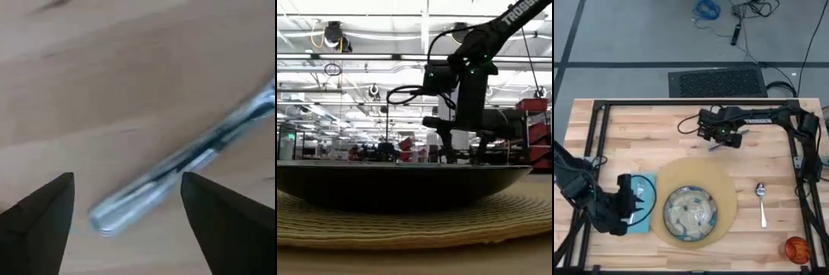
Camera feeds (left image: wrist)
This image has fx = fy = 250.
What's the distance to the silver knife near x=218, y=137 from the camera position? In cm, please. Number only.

12.7

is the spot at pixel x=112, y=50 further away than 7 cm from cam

yes

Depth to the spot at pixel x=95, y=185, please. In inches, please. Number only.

5.4

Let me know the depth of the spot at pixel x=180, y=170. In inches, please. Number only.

5.2

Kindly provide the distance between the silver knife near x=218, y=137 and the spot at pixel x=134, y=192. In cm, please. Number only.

5.2

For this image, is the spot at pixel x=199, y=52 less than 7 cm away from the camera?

no

